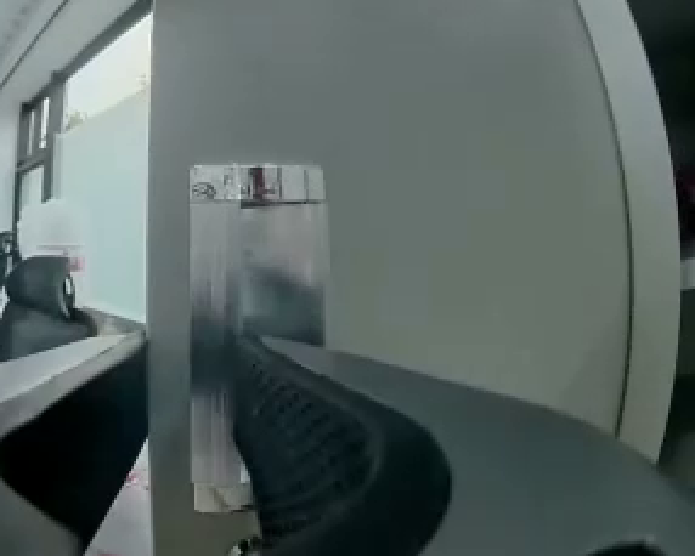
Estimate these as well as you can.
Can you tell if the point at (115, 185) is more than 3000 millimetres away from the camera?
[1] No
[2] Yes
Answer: [1]
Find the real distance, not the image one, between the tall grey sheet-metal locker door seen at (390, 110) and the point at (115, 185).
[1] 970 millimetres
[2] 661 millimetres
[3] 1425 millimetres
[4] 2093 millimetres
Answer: [4]
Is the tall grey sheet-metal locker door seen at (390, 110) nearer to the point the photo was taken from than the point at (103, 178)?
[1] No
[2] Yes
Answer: [2]
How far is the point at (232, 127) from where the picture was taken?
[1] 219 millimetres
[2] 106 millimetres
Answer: [2]
